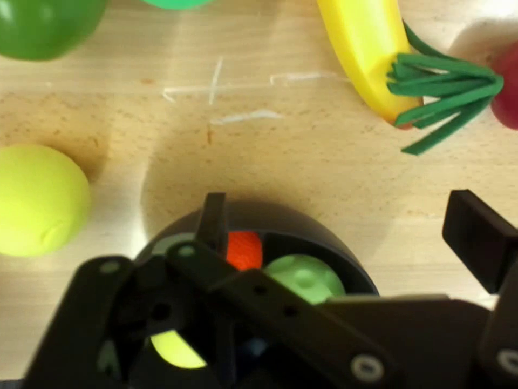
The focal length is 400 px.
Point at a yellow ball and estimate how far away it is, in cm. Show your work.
Position in the image: (24, 198)
Endpoints: (24, 145), (24, 256)
Span in pixels = 256 - 145 = 111 px
Physical span ≈ 5.7 cm
Depth = focal length * physical span / span in pixels = 400 * 5.7 / 111 = 20.5 cm
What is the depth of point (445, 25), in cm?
21.5
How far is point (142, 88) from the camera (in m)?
0.220
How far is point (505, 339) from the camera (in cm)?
7.2
